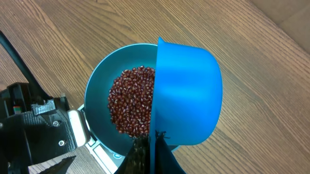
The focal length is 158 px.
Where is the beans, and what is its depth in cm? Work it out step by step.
Location: (131, 106)
Opposite edges: (126, 133), (133, 68)
Apparent size = sqrt((133 - 126)^2 + (133 - 68)^2) = 65 px
Physical size: about 11.5 cm
Depth = focal length * physical size / apparent size = 158 * 11.5 / 65 = 28.0 cm
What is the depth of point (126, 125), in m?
0.267
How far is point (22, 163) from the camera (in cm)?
15.0
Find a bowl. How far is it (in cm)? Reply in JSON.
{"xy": [99, 97], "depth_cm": 25.8}
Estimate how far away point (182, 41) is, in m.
0.348
